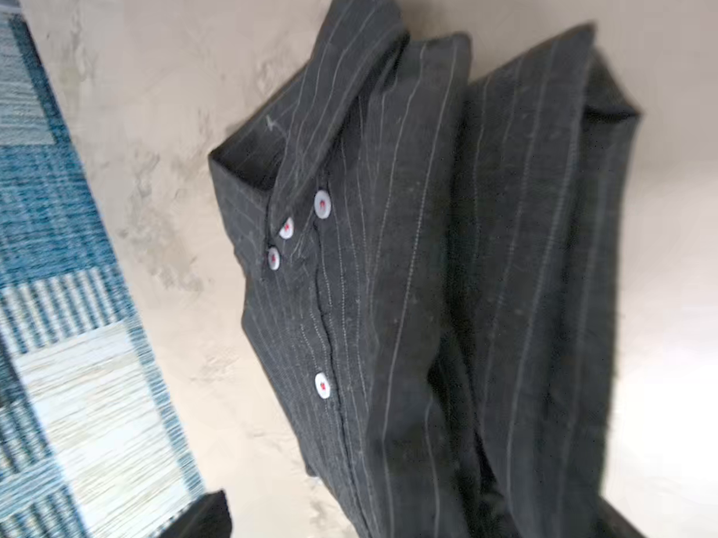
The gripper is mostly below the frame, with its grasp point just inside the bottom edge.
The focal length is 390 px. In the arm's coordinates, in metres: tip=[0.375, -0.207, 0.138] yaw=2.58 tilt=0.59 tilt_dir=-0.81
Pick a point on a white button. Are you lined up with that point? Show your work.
White button: pixel (322, 204)
Where the gripper would land: (529, 331)
Offset right in the picture ≈ -0.098 m
Offset up in the picture ≈ 0.056 m
Picture right, in the arm's axes = (cos(yaw), sin(yaw)) = (cos(2.58), sin(2.58)) = (-0.846, 0.533)
Picture up, in the arm's axes = (-sin(yaw), cos(yaw)) = (-0.533, -0.846)
Move = offset right × picture right + offset up × picture up = -0.098 × (-0.846, 0.533) + 0.056 × (-0.533, -0.846) = (0.053, -0.100) m
Target = tip + move = (0.375, -0.207) + (0.053, -0.100) = (0.428, -0.307) m
Distance to move = √(0.053² + (-0.100)²) = 0.113 m
Lined up (within 0.02 m)? 0.113 ≥ 0.02, so no
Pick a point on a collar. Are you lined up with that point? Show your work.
Collar: pixel (264, 165)
Where the gripper would land: (529, 331)
Offset right in the picture ≈ -0.158 m
Offset up in the picture ≈ 0.072 m
Picture right, in the arm's axes = (cos(yaw), sin(yaw)) = (cos(2.58), sin(2.58)) = (-0.846, 0.533)
Picture up, in the arm's axes = (-sin(yaw), cos(yaw)) = (-0.533, -0.846)
Move = offset right × picture right + offset up × picture up = -0.158 × (-0.846, 0.533) + 0.072 × (-0.533, -0.846) = (0.095, -0.145) m
Target = tip + move = (0.375, -0.207) + (0.095, -0.145) = (0.470, -0.352) m
Distance to move = √(0.095² + (-0.145)²) = 0.173 m
Lined up (within 0.02 m)? 0.173 ≥ 0.02, so no
